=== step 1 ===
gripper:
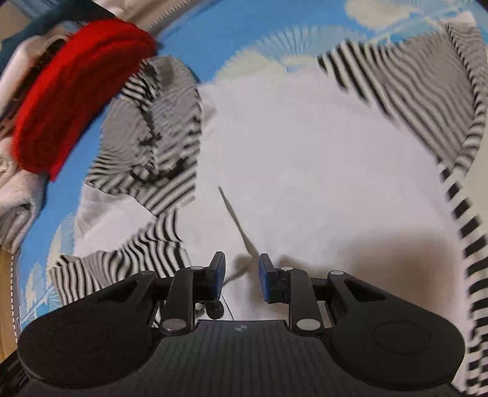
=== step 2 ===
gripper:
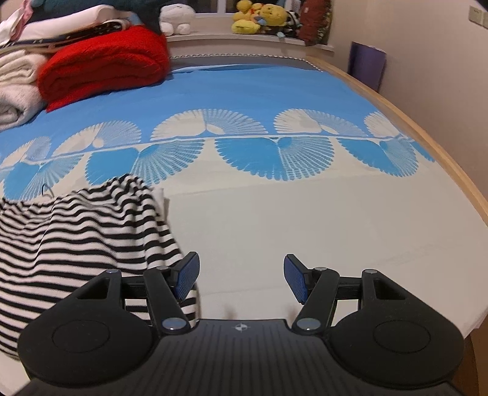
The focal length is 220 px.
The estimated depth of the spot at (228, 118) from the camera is 58 centimetres.
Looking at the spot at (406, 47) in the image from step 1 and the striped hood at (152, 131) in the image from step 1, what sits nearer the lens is the spot at (406, 47) in the image from step 1.
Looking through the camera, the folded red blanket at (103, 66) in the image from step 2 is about 66 centimetres away.
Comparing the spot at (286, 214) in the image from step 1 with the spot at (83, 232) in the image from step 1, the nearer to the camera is the spot at (286, 214) in the image from step 1.
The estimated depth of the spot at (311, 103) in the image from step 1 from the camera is 25 centimetres.
